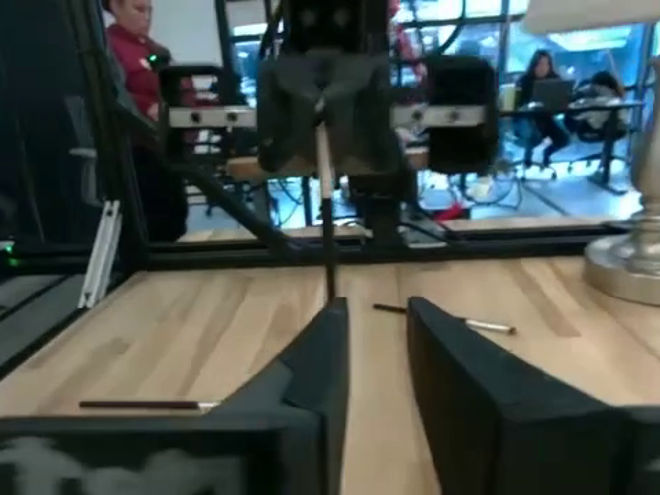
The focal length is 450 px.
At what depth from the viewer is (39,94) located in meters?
2.83

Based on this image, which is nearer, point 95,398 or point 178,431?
point 178,431

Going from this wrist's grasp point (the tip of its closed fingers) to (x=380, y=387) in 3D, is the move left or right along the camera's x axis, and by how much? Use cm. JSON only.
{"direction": "right", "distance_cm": 2.8}

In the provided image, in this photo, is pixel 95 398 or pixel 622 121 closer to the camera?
pixel 95 398

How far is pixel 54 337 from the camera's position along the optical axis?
493 mm

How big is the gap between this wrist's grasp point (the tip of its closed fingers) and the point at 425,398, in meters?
0.02

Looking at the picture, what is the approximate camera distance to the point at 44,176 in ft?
9.57

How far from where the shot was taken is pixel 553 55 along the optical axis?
3899mm

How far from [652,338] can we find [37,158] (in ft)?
10.91

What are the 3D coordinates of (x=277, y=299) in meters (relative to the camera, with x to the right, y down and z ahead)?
(-0.063, 0.062, 0.542)

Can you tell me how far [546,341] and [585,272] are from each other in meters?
0.17

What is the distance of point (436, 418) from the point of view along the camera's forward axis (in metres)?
0.08

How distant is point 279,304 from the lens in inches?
20.64

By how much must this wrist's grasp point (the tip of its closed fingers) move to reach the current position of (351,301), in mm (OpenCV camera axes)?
(11, 45, 408)

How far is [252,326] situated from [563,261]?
405 mm

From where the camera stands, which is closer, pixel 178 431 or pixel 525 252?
pixel 178 431

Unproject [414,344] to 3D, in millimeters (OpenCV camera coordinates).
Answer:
(18, 21, 96)

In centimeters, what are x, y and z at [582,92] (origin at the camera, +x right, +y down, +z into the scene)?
(234.2, -143.3, 404.2)

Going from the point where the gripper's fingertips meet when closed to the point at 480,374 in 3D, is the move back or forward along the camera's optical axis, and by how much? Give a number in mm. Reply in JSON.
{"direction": "back", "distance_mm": 41}

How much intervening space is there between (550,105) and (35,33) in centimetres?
403.4

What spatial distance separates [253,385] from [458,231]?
634 millimetres

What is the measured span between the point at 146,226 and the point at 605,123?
4.70 m

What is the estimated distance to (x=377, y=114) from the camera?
8.87 inches

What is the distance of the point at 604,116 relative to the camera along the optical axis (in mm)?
4135

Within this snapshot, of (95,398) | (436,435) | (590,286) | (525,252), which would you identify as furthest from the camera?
(525,252)

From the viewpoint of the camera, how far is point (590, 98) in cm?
406.8

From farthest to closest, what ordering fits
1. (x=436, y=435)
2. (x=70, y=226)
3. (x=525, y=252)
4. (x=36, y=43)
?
(x=70, y=226) > (x=36, y=43) > (x=525, y=252) > (x=436, y=435)
